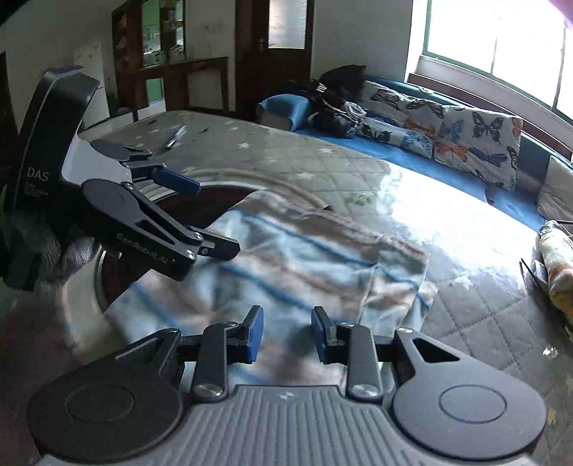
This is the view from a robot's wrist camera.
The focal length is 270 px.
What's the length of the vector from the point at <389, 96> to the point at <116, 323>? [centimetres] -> About 183.9 cm.
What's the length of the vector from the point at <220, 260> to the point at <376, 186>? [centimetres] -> About 25.9 cm.
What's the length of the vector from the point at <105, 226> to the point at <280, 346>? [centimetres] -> About 12.5 cm.
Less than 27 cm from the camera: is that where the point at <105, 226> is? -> Yes.
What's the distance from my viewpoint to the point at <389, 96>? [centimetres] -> About 145.0 cm.
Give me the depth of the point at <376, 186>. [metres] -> About 0.364 m.
